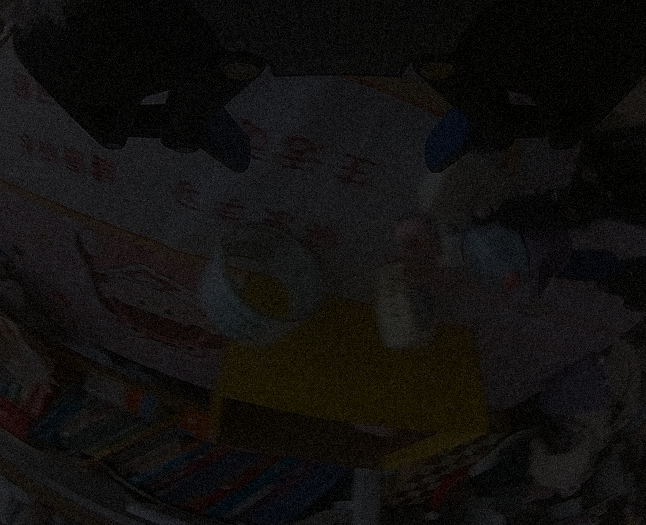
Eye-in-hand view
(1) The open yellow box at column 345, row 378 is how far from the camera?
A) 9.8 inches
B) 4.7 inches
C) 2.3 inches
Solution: A
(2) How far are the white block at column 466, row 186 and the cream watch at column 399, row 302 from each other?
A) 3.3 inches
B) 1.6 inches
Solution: A
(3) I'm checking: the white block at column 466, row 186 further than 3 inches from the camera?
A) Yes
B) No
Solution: A
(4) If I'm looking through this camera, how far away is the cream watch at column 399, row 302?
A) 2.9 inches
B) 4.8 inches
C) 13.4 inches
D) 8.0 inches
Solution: D
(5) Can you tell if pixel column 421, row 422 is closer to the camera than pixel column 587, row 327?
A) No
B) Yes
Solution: B
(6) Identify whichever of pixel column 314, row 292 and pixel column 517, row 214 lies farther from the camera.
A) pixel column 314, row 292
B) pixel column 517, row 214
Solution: A
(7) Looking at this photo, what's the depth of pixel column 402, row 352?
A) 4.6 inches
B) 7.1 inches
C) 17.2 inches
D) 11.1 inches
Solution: D
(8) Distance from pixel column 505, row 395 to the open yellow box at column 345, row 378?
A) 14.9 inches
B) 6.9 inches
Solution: A
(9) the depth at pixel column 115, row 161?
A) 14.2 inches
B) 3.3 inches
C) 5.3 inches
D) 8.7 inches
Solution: D
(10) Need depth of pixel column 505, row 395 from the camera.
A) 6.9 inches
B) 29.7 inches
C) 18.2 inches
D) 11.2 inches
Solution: C
